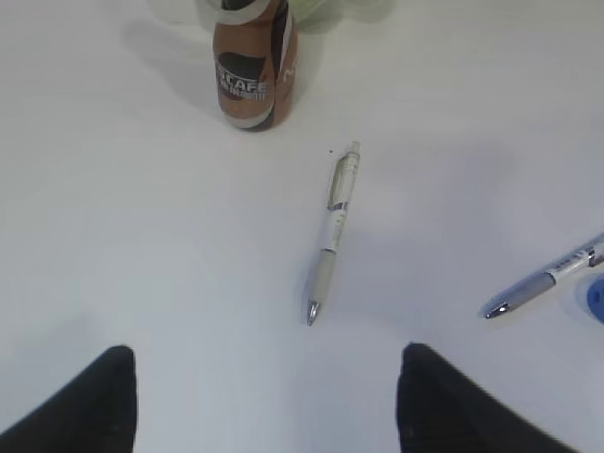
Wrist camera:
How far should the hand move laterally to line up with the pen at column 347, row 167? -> Approximately 6.4 centimetres right.
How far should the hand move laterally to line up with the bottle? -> Approximately 0.5 centimetres left.
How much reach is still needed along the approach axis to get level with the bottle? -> 25.2 centimetres in the pointing direction.
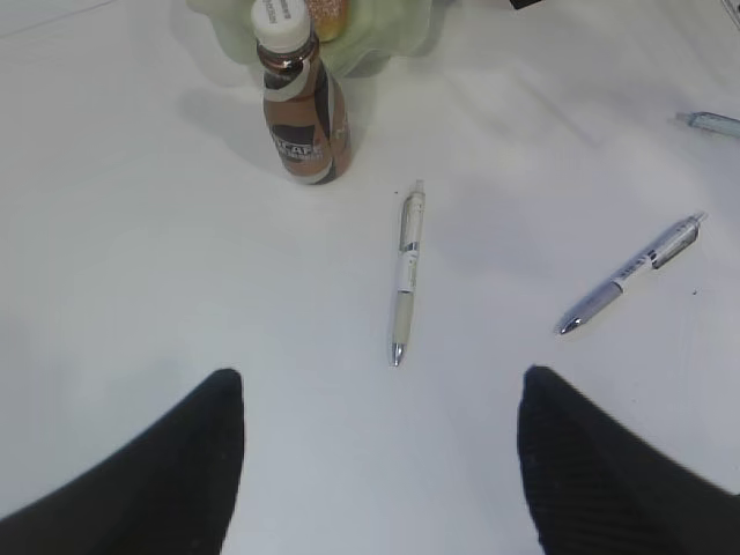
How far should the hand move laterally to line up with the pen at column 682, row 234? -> Approximately 22.7 centimetres right.
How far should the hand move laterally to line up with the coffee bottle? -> Approximately 4.6 centimetres left.
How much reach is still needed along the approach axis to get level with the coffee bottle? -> 27.3 centimetres in the pointing direction.
